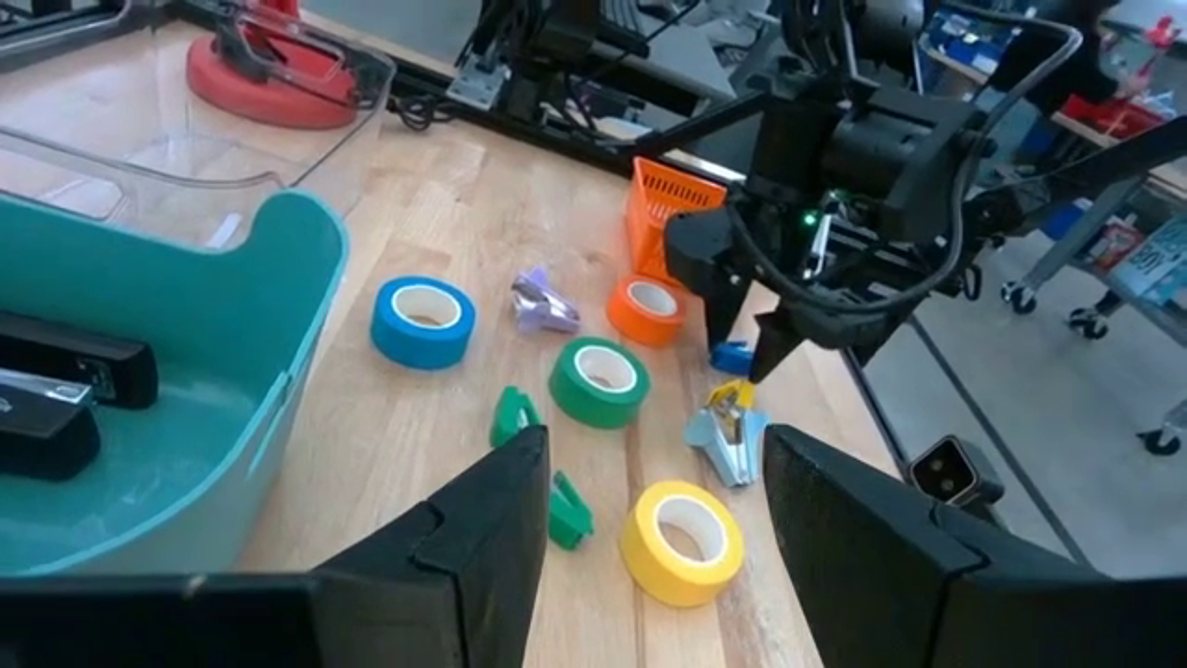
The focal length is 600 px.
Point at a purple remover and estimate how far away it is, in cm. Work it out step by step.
Location: (544, 303)
Opposite edges: (512, 300), (568, 300)
Size in the image = 568 - 512 = 56 px
Actual size: about 4.1 cm
Depth = focal length * actual size / size in the image = 600 * 4.1 / 56 = 43.9 cm
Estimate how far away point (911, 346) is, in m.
2.830
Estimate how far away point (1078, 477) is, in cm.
239.5
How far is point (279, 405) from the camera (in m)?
0.181
